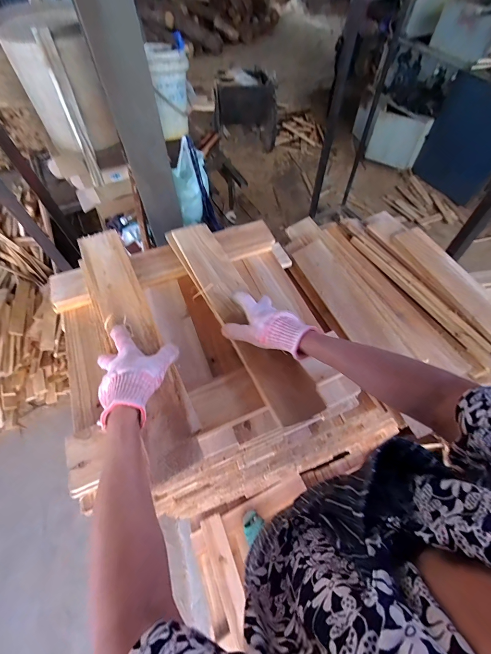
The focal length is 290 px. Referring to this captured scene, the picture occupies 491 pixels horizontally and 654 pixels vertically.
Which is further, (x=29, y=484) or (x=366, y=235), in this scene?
(x=29, y=484)

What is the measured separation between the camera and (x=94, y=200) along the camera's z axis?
4.655ft

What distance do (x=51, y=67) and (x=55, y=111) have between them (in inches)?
4.89

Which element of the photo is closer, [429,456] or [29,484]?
[429,456]

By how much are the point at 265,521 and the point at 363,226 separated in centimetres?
114.9

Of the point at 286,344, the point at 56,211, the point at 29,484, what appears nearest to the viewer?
the point at 286,344

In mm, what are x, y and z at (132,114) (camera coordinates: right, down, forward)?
(-305, -575, 790)

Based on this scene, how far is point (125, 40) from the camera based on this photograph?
0.678 meters

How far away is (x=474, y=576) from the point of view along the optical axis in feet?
0.607

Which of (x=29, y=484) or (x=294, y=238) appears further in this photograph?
(x=29, y=484)

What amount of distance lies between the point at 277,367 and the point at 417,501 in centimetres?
26.4

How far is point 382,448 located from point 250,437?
0.788ft

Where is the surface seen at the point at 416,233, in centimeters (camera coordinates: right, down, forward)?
(45.5, -24.9, 77.7)

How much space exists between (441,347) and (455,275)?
0.183 m

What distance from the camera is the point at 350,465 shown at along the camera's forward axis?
1272 mm

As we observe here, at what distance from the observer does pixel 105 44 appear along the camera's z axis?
0.672 metres

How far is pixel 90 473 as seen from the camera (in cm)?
42.8

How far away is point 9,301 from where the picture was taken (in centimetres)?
181.8

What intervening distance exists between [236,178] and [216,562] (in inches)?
82.78

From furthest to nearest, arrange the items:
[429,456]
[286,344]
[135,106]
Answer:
[135,106] → [286,344] → [429,456]

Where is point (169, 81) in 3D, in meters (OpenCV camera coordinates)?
(-0.248, -0.805, 0.962)

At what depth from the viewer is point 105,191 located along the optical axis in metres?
1.384

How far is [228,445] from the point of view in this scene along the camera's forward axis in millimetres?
486
